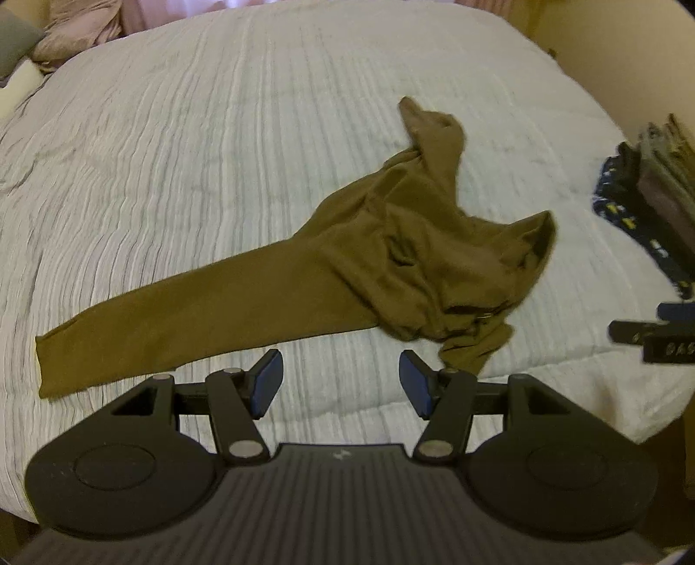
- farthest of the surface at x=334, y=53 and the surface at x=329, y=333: the surface at x=334, y=53
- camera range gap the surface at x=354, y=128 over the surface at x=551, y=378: 164 millimeters
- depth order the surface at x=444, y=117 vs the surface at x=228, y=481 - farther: the surface at x=444, y=117
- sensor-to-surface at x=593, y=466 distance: 45 millimeters
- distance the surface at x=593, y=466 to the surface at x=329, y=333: 292 millimeters
